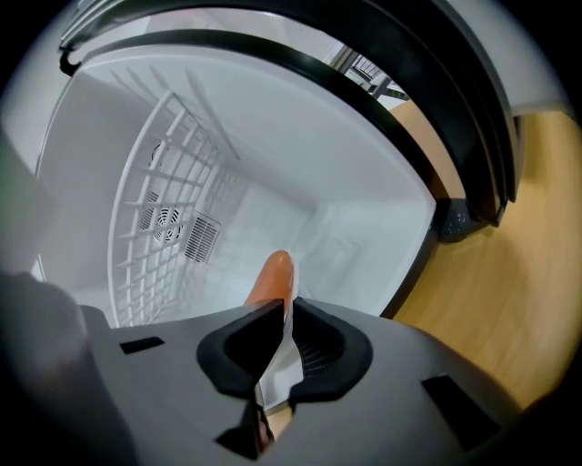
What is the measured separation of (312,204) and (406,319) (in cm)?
20.7

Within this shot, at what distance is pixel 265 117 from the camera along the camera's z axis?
0.074 m

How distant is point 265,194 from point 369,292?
8.69 inches

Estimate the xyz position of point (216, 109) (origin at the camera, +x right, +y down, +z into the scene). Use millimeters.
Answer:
(-57, -94, 79)

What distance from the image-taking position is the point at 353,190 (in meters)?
0.113

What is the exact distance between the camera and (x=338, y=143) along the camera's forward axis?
0.225ft

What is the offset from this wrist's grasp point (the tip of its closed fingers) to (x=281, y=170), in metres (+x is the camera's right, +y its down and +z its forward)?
(-0.004, -0.126, 0.053)

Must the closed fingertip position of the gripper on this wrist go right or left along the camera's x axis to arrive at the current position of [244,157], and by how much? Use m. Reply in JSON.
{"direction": "left", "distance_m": 0.059}

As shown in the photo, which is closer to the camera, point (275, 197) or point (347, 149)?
point (347, 149)

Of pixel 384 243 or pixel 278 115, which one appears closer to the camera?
pixel 278 115

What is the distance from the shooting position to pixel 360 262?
0.103 metres

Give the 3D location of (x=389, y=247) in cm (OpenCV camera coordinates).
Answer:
(7.0, 1.2, 8.4)

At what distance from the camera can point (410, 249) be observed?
73 mm

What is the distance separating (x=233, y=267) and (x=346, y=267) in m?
0.225

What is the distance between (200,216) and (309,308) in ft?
0.827

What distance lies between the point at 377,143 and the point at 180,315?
0.459 metres

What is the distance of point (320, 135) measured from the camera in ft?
0.227

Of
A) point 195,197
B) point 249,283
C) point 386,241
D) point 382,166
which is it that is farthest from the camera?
point 249,283

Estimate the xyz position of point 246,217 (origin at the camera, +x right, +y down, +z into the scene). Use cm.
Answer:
(-8.1, -2.3, 25.0)

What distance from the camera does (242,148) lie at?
14.7cm

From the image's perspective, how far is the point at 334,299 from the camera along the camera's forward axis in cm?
10.9

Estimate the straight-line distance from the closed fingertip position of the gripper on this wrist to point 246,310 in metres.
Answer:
0.034

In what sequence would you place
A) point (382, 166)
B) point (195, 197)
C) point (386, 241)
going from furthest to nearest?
point (195, 197) → point (386, 241) → point (382, 166)

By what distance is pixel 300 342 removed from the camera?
8.9 cm

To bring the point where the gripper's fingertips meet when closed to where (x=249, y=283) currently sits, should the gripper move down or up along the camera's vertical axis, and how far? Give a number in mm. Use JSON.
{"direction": "down", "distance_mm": 58}

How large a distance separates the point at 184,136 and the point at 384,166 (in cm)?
28.3
